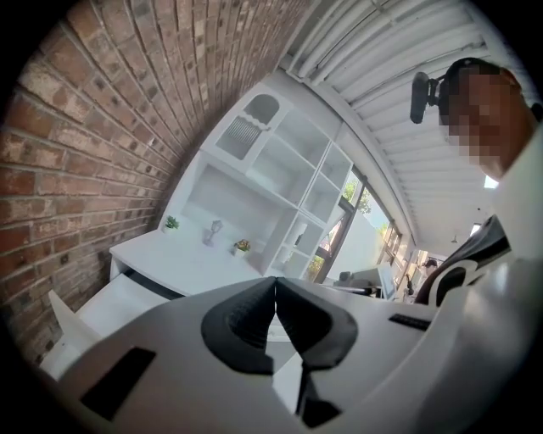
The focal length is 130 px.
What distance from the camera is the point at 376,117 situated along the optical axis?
1.183 m

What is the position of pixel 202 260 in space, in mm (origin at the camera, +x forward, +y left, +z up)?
(587, 361, -229)

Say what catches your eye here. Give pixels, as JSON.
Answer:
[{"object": "drawer", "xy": [114, 299]}]

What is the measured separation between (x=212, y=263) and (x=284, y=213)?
0.627 metres

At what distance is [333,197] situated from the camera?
0.998 m

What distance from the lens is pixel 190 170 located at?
630 mm

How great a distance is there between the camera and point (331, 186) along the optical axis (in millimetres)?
950

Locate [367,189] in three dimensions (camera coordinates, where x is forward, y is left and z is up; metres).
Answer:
(2.082, -1.797, 0.506)

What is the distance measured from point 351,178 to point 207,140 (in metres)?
2.144

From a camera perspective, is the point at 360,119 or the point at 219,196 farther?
the point at 360,119

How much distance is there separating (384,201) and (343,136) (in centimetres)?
187.1

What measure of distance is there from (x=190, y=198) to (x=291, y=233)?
0.905m

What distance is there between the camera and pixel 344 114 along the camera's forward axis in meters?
1.253

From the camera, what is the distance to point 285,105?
0.723 metres

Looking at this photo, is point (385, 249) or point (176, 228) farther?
point (385, 249)

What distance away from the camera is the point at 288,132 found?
1.018 metres

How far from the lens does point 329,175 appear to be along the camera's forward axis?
116.9 centimetres

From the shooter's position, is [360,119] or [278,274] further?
[360,119]
